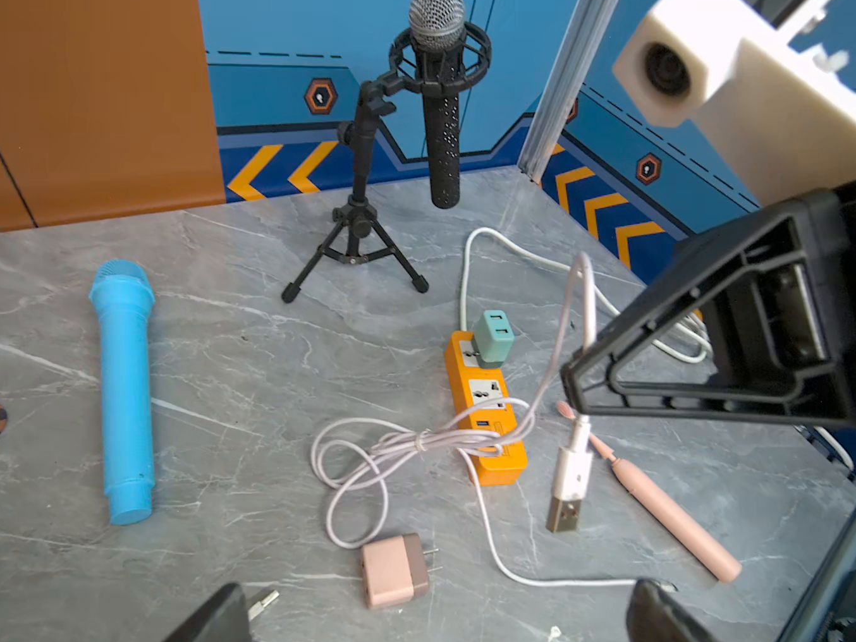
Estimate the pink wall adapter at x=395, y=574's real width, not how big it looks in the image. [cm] About 4.7 centimetres.
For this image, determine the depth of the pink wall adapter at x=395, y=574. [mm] Around 317 millimetres.
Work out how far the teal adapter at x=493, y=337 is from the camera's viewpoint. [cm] Somewhere near 42.3 centimetres.
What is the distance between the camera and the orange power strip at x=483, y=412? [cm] Around 42.1 centimetres.
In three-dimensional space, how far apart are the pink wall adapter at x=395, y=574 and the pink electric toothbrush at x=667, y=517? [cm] Somewhere around 27.6 centimetres.
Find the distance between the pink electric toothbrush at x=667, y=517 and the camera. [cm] Close to 41.8 centimetres.
